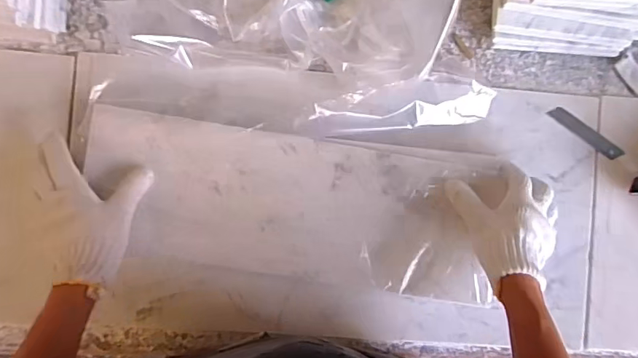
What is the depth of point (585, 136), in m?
0.558
